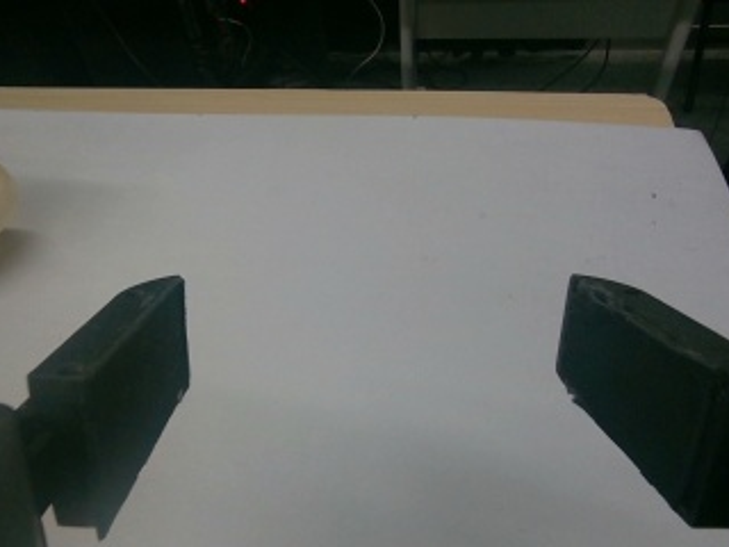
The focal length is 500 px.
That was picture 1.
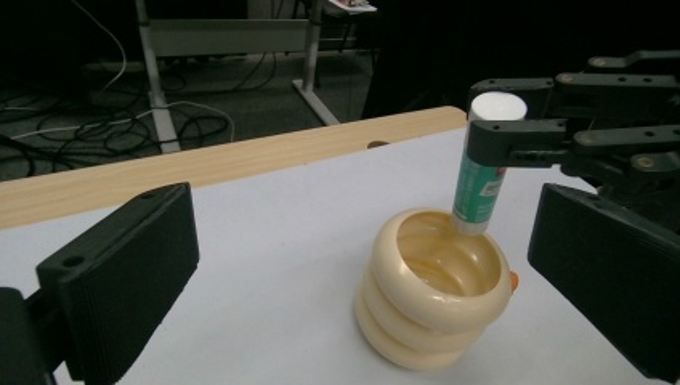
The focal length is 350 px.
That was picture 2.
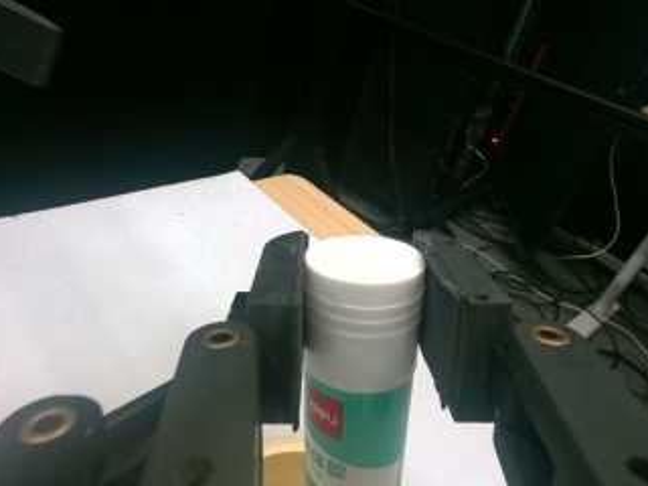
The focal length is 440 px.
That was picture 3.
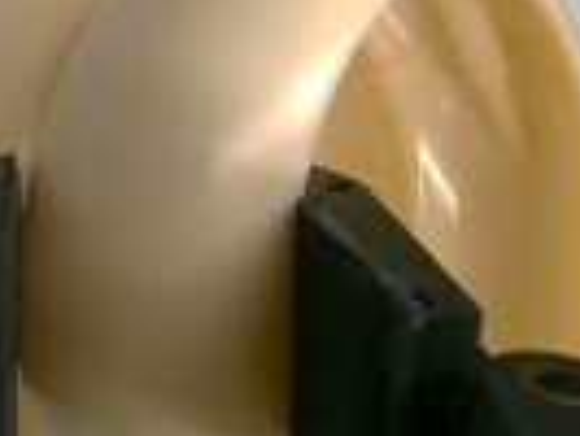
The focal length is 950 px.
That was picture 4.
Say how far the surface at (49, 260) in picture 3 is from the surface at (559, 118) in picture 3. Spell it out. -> one thousand six hundred nine millimetres
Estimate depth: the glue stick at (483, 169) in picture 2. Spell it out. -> one hundred seventy-nine millimetres
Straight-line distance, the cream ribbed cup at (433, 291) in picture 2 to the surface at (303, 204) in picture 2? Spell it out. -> two hundred eight millimetres
